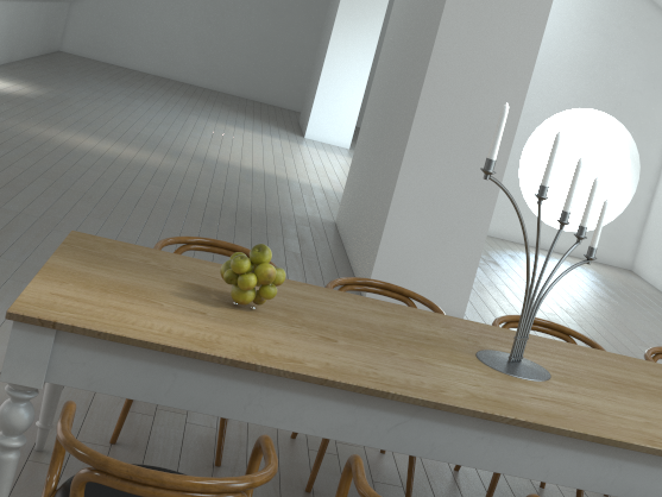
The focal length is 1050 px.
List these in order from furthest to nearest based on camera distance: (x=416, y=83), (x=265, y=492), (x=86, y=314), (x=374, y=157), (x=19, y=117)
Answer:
1. (x=19, y=117)
2. (x=374, y=157)
3. (x=416, y=83)
4. (x=265, y=492)
5. (x=86, y=314)

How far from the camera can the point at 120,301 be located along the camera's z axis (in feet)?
10.5

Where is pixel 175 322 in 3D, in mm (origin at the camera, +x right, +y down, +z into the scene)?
(-451, 213, 3147)

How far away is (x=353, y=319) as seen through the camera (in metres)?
3.67

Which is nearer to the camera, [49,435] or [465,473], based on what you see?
[49,435]

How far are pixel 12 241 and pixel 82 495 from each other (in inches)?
168

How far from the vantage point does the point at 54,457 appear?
110 inches

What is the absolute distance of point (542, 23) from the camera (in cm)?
688

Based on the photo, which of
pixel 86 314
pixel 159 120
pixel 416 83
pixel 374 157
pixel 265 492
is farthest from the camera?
pixel 159 120

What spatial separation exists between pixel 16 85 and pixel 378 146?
677 cm

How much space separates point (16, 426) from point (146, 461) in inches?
45.1

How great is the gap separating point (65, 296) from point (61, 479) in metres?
0.95

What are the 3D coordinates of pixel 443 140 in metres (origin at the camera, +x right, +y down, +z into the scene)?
(0.76, -0.72, 7.02)

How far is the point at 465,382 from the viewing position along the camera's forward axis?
3286mm

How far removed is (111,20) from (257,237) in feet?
39.9

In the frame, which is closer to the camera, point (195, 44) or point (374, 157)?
point (374, 157)

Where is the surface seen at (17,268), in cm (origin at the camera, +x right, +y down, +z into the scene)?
(-173, 10, 602)

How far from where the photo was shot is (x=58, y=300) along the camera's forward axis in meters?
3.08

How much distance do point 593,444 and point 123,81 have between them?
48.7 ft

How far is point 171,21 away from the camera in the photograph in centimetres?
1936

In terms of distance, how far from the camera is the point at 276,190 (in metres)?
10.7

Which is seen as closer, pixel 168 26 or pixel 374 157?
pixel 374 157

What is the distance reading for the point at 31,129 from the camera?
1051 cm
